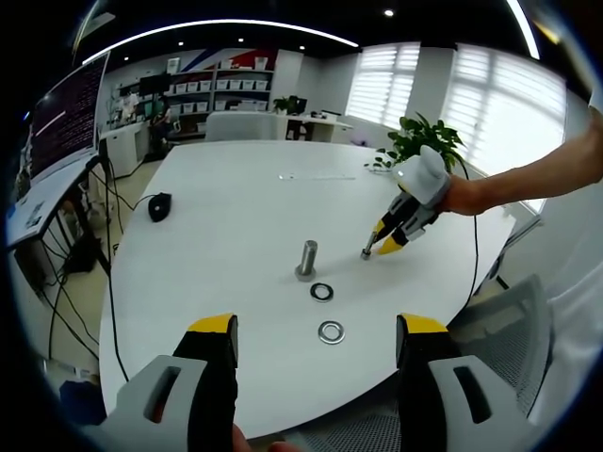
Which is at a greater distance from the camera, the point at (148, 187) or the point at (457, 106)?
a) the point at (457, 106)
b) the point at (148, 187)
a)
Depth of the point at (445, 287) from the viewer?
a) 34.0 cm
b) 4.3 cm
c) 8.5 cm
d) 17.0 cm
a)
Give me the range from the camera to the point at (168, 211).
a) 21.7 cm
b) 37.5 cm
b)
Along the viewing direction, how far away is the point at (201, 92)?
a) 187.3 cm
b) 432.5 cm
c) 284.6 cm
c)
Estimate how far from the lens the point at (442, 217) is.
a) 62.6 cm
b) 214.8 cm
c) 33.8 cm
d) 116.0 cm
a)
Find the distance between the point at (457, 106) and the point at (445, 287).
a) 283.5 cm
b) 179.9 cm
a)
